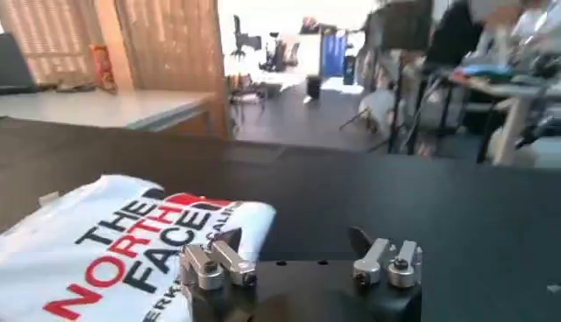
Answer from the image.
Question: Please report the distance between the lens and the point at column 188, row 176.
A. 23.1 cm B. 46.1 cm
Answer: B. 46.1 cm

Question: Is the point at column 287, row 253 more than 21 cm from where the picture was taken?
A. Yes B. No
Answer: A. Yes

Question: The point at column 181, row 46 — depth?
A. 250.4 cm B. 146.8 cm C. 86.0 cm D. 427.3 cm
Answer: B. 146.8 cm

Question: What's the distance from my viewpoint to the point at column 391, row 231?
A. 30.5 cm B. 3.0 cm C. 14.0 cm D. 6.5 cm
Answer: A. 30.5 cm

Question: Give me the direct distance from the point at column 536, row 308 to the point at column 188, row 176.
A. 206.6 cm B. 19.9 cm C. 43.3 cm D. 94.6 cm
Answer: C. 43.3 cm

Question: Estimate the distance that separates the point at column 201, row 192 and the point at column 287, row 253.
A. 18.3 cm B. 8.5 cm
Answer: A. 18.3 cm

Question: How far away from the viewer does the point at column 536, row 308 sit?
A. 21.7 cm B. 9.9 cm
Answer: A. 21.7 cm

Question: Tell me if the point at column 201, row 192 is nearer to the camera than 80 cm.
A. No B. Yes
Answer: B. Yes

